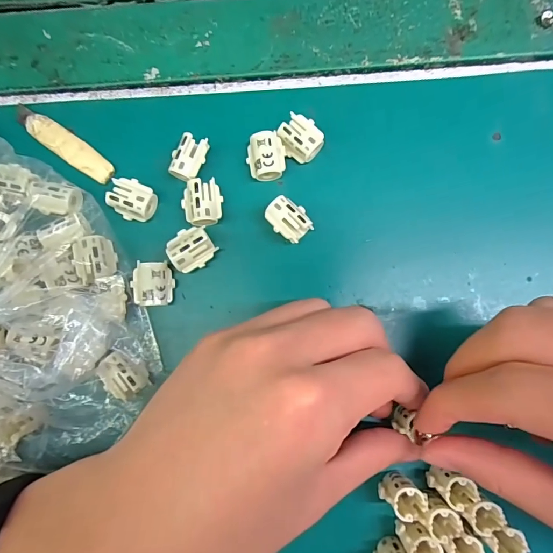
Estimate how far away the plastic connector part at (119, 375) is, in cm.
18.6
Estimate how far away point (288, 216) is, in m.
0.189
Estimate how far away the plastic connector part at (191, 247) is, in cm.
19.4
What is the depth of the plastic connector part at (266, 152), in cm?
19.7
